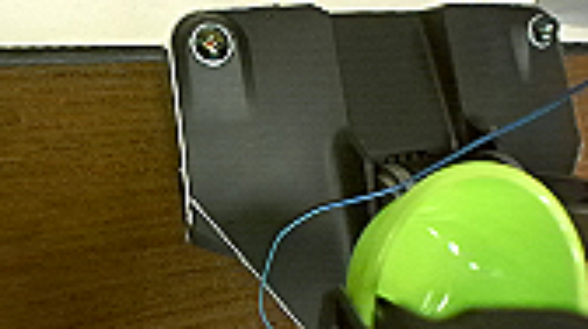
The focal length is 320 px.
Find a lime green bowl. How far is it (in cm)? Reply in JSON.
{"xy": [467, 246], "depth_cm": 15.6}
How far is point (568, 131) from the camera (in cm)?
53.5
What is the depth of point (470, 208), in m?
0.144
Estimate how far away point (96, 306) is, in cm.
64.2
